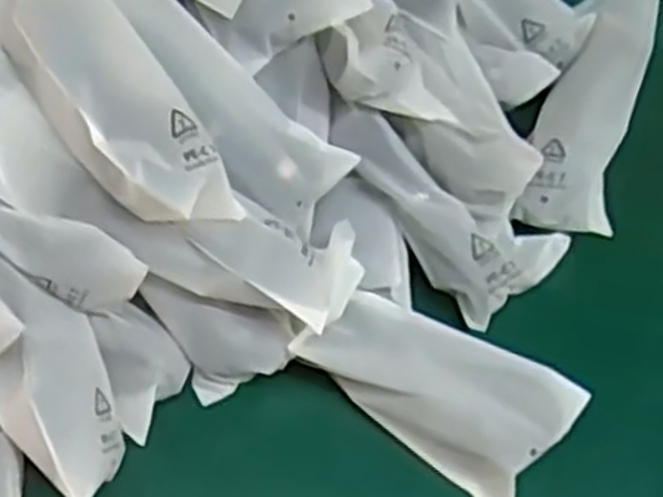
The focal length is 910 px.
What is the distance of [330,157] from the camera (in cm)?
39.7

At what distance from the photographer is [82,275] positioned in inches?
13.45

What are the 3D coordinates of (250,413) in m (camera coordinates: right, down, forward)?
(-0.035, 0.071, 0.388)

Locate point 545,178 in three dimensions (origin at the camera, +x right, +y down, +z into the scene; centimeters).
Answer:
(9.2, -3.1, 43.6)

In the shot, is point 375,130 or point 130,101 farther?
point 375,130

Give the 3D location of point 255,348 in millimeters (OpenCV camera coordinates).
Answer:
(-32, 42, 378)

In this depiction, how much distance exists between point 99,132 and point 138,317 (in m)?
0.087

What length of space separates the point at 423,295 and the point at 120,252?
0.458ft

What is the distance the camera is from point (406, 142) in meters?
0.424

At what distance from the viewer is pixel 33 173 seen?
1.118 ft

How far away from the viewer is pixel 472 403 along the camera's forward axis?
0.378m

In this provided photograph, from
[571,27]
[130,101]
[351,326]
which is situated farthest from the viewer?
[571,27]

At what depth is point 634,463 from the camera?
40.5cm

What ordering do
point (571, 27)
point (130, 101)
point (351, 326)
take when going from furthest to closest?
point (571, 27), point (351, 326), point (130, 101)

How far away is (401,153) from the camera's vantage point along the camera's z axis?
0.418 m

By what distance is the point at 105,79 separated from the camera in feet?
1.104

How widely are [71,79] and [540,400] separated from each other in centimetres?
22.2

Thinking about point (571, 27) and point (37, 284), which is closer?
point (37, 284)

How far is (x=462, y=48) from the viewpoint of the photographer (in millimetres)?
470

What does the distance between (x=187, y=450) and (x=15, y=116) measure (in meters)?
0.154

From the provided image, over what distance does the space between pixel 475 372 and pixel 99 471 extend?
0.156m

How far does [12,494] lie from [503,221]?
0.243 metres
